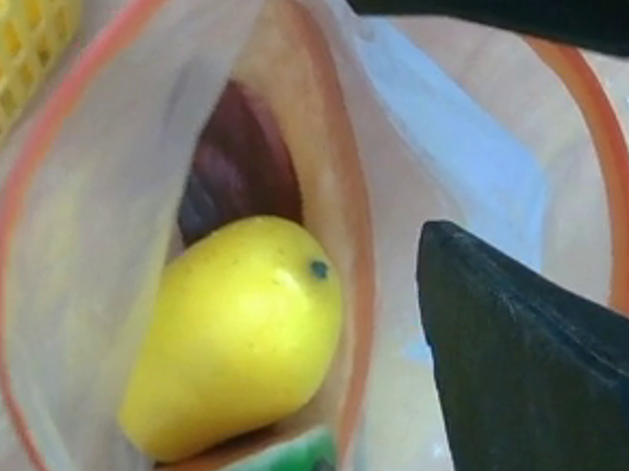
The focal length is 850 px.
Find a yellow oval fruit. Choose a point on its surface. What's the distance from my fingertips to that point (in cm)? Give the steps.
Where the fingertips would meet: at (193, 230), depth ≈ 14.9 cm
Yellow oval fruit: at (239, 344), depth ≈ 27.4 cm
Forward = object depth - fingertip depth = 27.4 - 14.9 = 12.5 cm
Right of the fingertips ≈ 1.4 cm
Down from the fingertips ≈ 5.2 cm
Total distance = sqrt(forward^2 + right^2 + down^2) = sqrt(12.5^2 + 1.4^2 + 5.2^2) = 13.6 cm
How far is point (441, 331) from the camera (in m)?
0.133
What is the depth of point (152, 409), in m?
0.299
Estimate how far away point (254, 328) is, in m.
0.273
